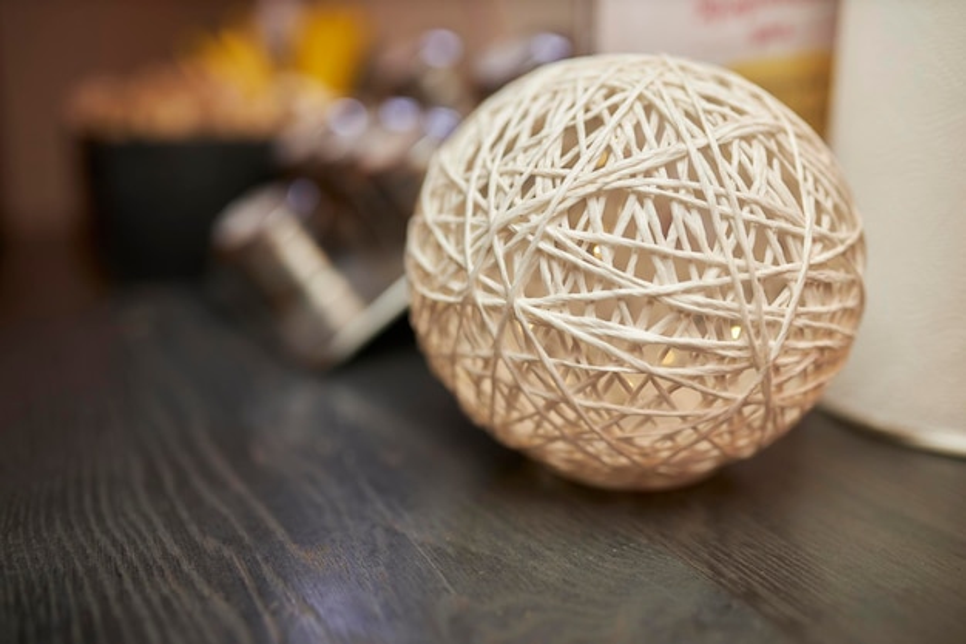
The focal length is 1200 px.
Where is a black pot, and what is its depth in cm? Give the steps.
Location: (165, 199)
Edge pixels: (94, 233), (272, 149)
Size in pixels = sqrt((272 - 94)^2 + (233 - 149)^2) = 197 px
Actual size ≈ 11.1 cm
Depth = focal length * actual size / size in pixels = 1200 * 11.1 / 197 = 67.6 cm
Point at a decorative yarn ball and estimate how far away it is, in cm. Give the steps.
Location: (634, 269)
Edge pixels: (409, 247), (860, 291)
Size in pixels = sqrt((860 - 409)^2 + (291 - 247)^2) = 453 px
Actual size ≈ 13.0 cm
Depth = focal length * actual size / size in pixels = 1200 * 13.0 / 453 = 34.4 cm
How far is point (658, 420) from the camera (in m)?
0.346
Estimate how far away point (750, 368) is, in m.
0.340
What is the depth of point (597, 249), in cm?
33.7
